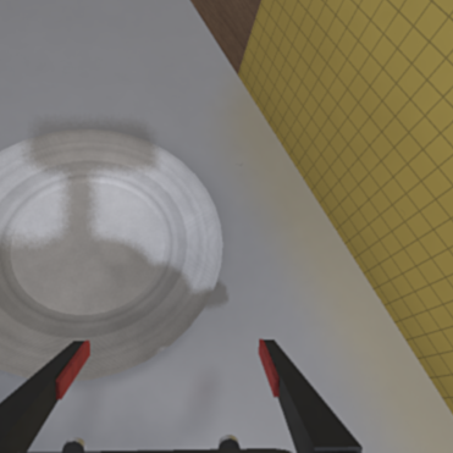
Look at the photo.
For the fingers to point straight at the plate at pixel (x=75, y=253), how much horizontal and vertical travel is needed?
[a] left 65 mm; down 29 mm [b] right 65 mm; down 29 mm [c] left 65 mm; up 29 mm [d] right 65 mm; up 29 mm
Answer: [c]
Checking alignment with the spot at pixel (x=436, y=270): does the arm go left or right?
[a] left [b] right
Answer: [b]
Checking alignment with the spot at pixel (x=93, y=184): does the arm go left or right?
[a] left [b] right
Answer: [a]
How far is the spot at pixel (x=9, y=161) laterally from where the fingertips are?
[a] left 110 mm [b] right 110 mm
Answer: [a]
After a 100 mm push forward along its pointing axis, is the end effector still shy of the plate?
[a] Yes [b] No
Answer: [b]
